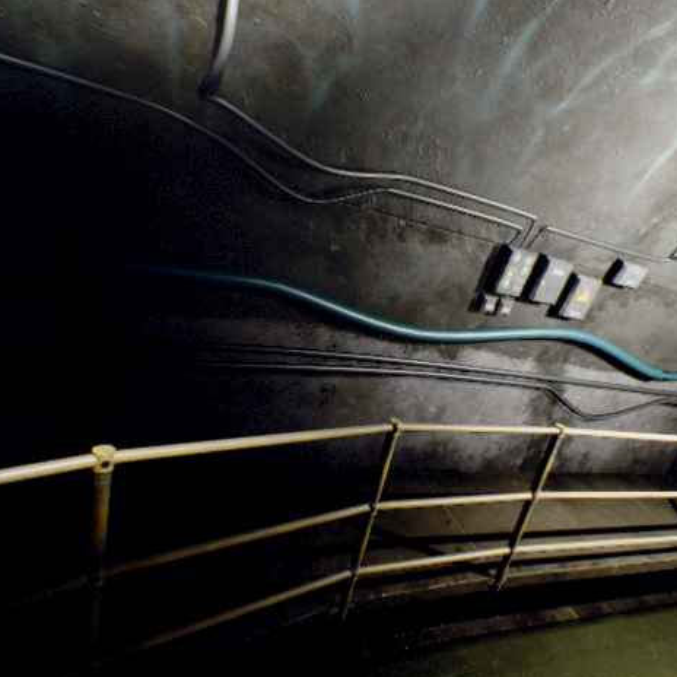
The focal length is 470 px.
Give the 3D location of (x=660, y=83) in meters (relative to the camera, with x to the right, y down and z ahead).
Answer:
(2.02, -1.59, 2.86)

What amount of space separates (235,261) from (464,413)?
2588mm

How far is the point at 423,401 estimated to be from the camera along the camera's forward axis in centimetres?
421

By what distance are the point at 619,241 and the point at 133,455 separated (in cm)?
413

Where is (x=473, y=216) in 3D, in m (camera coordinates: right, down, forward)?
(1.02, -0.90, 3.47)

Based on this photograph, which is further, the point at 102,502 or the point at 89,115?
the point at 89,115

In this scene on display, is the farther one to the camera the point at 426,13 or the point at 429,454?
the point at 429,454

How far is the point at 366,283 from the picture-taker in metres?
3.59

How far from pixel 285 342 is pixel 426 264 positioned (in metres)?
1.26

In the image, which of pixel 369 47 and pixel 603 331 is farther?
pixel 603 331

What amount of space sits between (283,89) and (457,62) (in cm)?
100

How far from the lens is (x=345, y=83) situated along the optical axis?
2702 mm

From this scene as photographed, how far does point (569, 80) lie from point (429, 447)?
3.11m

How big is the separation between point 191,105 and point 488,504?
379cm

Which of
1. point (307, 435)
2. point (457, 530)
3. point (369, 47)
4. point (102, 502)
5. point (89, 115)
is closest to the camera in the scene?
point (102, 502)

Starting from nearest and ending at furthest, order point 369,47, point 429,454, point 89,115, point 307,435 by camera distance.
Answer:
point 307,435 → point 89,115 → point 369,47 → point 429,454

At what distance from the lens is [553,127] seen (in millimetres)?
3129

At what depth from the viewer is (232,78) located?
2510 mm

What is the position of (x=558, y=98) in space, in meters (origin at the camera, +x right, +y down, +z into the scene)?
(1.40, -1.51, 2.95)

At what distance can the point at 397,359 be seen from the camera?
383 cm

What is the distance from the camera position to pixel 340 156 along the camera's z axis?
9.91 ft

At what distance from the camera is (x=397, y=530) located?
11.5ft

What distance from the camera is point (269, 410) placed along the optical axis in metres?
3.65
